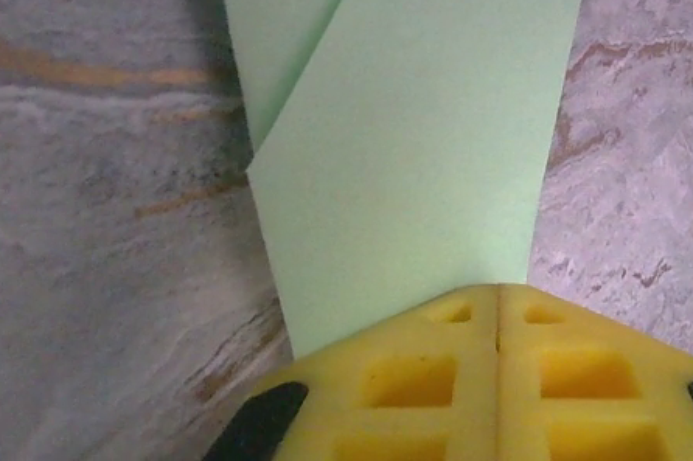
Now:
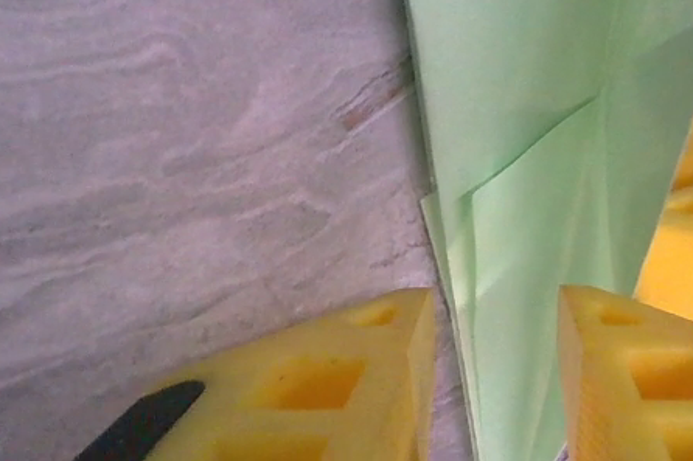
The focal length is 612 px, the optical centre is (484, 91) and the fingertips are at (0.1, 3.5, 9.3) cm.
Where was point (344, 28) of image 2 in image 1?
[186, 281]
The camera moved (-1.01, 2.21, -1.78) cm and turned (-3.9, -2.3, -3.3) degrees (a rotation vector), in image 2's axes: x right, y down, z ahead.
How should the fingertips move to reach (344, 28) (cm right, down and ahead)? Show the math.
In image 1: (186, 281)
Lens distortion: small
With the camera's turn undone = (186, 281) rotated by (3.9, 2.3, 3.3) degrees = (212, 217)
Parallax in y = 217 - 28 = 189 px
Pixels from centre = 217 - 91 = 126 px
Depth = (focal length * move down - pixels from centre * move ahead) / parallax = (612 * 2.21 - 126 * (-1.78)) / 189 = (1352.52 - (-224.28)) / 189 = 1576.8 / 189 = 8.3 cm
Right of the camera = (x - centre x) * depth / focal length = (344 - 484) * 8.3 / 612 = -1.9 cm
Down from the camera = (y - centre y) * depth / focal length = (28 - 91) * 8.3 / 612 = -0.9 cm
From the fingertips = (right, down, depth) - fingertips = (-1.9, -0.9, 8.3) - (0.1, 3.5, 9.3) = (-2.0, -4.4, -1.0) cm
Between the fingers? no
